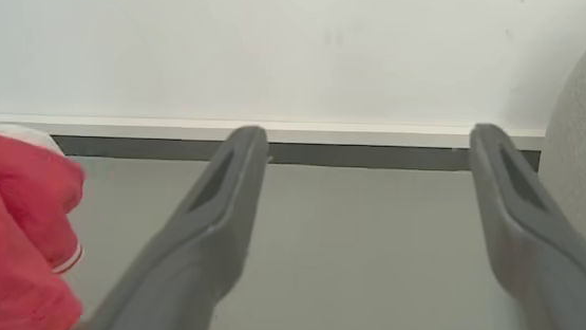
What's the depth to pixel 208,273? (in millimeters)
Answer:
It's roughly 85 mm from the lens.
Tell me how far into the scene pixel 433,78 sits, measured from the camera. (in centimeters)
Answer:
Approximately 55.2 cm.
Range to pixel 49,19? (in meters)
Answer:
Approximately 0.619 m.
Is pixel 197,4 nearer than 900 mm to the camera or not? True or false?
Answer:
true
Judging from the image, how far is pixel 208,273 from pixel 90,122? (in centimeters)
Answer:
67.0 cm or so.
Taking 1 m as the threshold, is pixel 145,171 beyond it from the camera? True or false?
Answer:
false
